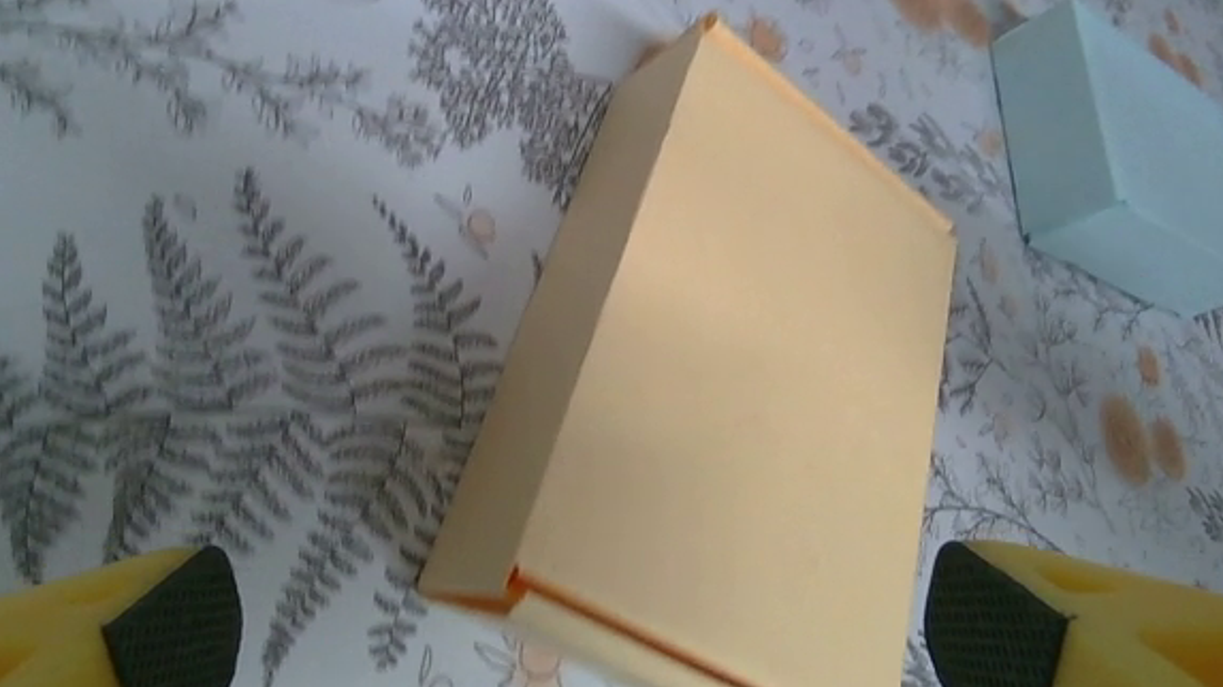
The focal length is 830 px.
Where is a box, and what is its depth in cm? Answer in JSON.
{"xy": [690, 502], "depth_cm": 16.5}
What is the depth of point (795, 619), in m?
0.171
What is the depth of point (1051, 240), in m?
0.354
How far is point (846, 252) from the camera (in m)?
0.214
